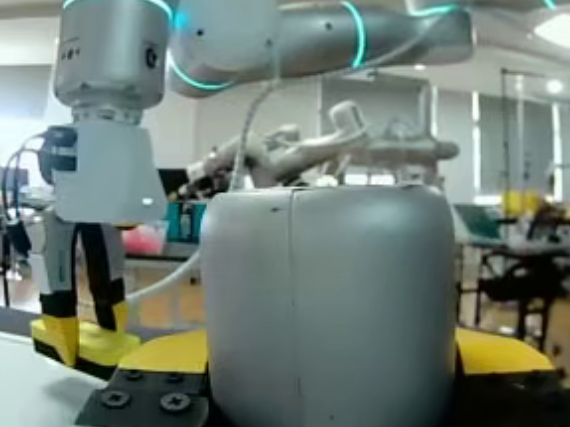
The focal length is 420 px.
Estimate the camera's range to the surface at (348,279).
Relative to the camera, the surface at (348,279) sits at a depth of 0.069 m.
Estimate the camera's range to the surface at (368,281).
Relative to the camera, the surface at (368,281) sits at a depth of 0.069 m.
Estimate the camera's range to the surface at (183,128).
Relative to the camera, the surface at (183,128) sits at a depth of 4.617 m.
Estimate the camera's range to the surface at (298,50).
Relative to the camera, the surface at (298,50) sits at a depth of 0.434 m.
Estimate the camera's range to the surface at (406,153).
Relative to the camera, the surface at (406,153) sits at a depth of 1.819 m.
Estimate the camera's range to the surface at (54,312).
Relative to the camera, the surface at (54,312) sits at a depth of 0.297 m.
